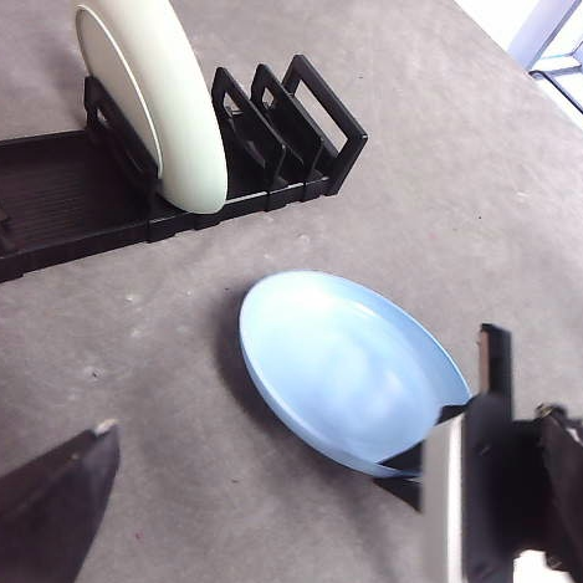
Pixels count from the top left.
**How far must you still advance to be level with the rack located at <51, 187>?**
35.0 cm

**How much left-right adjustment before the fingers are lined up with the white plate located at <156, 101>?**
10.9 cm left

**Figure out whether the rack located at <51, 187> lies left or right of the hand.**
left

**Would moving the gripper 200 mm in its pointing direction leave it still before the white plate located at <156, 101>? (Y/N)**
Y

